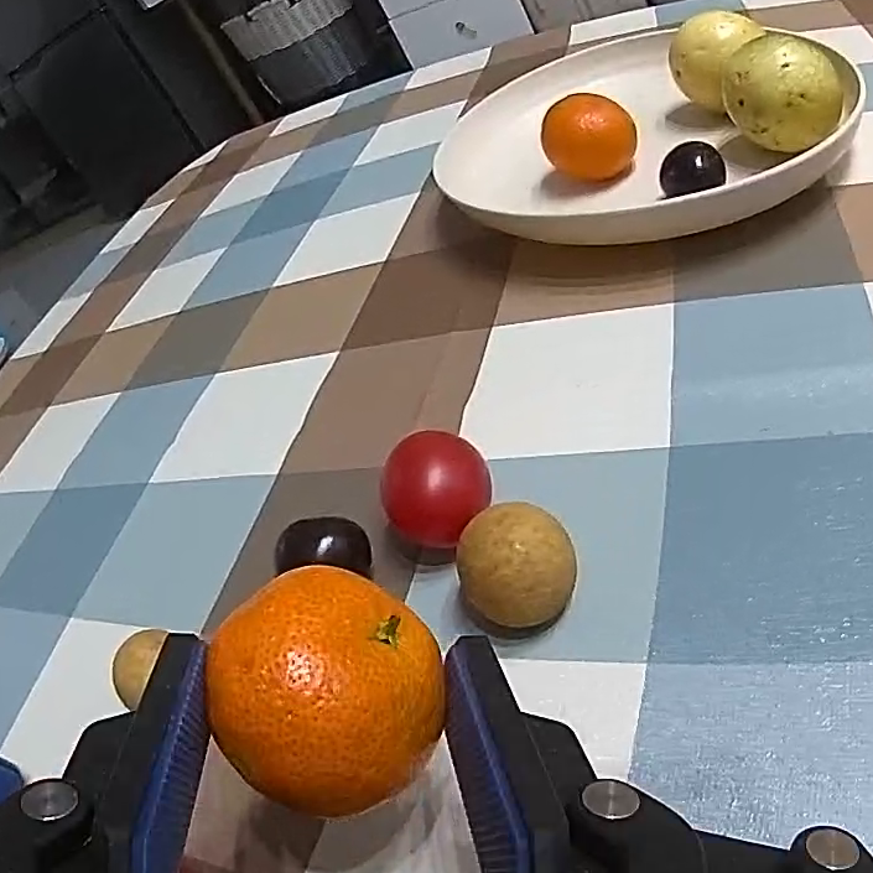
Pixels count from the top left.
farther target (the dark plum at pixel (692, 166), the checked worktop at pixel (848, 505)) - the dark plum
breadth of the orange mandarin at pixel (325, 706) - 37 millimeters
